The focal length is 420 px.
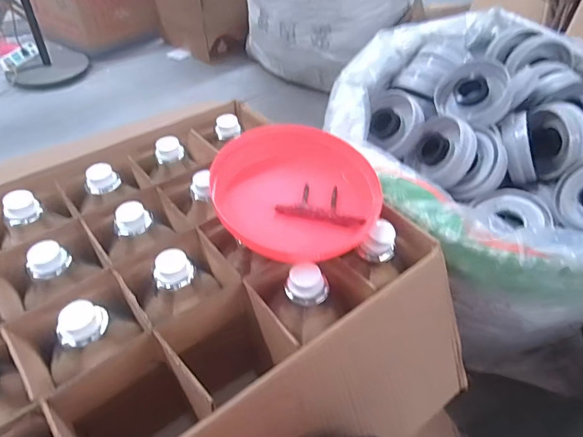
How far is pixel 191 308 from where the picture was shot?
57.6cm

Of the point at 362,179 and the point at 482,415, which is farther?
the point at 482,415

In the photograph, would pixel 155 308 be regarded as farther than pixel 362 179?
No

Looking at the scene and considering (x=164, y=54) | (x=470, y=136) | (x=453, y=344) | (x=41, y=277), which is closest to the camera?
(x=41, y=277)

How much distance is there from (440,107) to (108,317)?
687mm

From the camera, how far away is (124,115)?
1.915 meters

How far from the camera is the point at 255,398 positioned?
0.441 meters

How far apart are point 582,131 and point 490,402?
2.111 feet

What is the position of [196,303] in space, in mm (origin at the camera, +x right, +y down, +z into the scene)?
(-126, 113, 558)

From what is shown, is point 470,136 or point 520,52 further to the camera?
point 520,52

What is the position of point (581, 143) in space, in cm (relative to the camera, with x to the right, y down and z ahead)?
(49.8, -12.9, 71.8)

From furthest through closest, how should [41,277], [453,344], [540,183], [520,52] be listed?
[520,52] → [540,183] → [453,344] → [41,277]

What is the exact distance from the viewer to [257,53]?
1966mm

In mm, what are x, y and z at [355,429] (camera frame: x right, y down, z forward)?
(79, 260, 514)

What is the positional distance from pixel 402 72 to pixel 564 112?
31.8 cm

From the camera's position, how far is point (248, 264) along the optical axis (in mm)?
593

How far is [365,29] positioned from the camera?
5.216 feet

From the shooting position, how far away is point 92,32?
2.117 m

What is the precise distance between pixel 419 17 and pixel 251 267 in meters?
1.717

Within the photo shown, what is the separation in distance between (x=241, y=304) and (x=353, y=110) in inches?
16.25

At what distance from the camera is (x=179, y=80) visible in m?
2.072

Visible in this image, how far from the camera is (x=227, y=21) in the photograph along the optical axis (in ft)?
6.676

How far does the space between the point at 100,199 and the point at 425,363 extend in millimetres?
550
